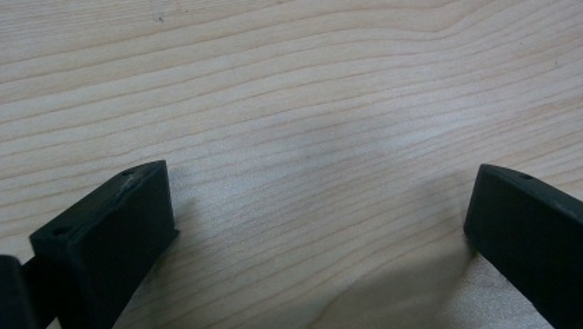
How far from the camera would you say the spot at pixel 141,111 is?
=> approx. 112 millimeters
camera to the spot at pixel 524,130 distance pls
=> approx. 111 millimeters
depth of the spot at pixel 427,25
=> approx. 133 millimeters
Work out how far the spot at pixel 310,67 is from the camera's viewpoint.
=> approx. 122 millimeters
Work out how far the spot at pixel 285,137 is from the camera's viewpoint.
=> approx. 108 millimeters
